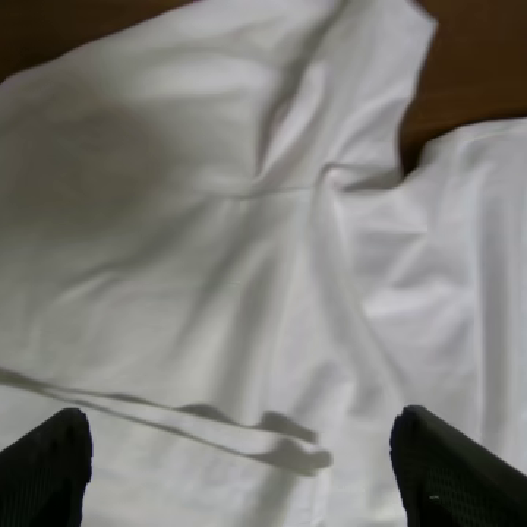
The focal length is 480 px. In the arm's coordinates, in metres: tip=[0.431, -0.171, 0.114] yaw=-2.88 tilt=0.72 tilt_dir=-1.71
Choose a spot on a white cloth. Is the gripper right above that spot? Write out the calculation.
White cloth: pixel (167, 262)
Where the gripper would land: (151, 391)
Offset right in the image ≈ 0.004 m
Offset up in the image ≈ 0.057 m
Image right, in the arm's axes = (cos(yaw), sin(yaw)) = (cos(-2.88), sin(-2.88)) = (-0.966, -0.259)
Image up, in the arm's axes = (-sin(yaw), cos(yaw)) = (0.259, -0.966)
Move = offset right × image right + offset up × image up = 0.004 × (-0.966, -0.259) + 0.057 × (0.259, -0.966) = (0.011, -0.056) m
New position = tip + move = (0.431, -0.171) + (0.011, -0.056) = (0.442, -0.227) m
Length of the move = √(0.011² + (-0.056)²) = 0.057 m
Lined up (within 0.02 m)? 0.057 ≥ 0.02, so no
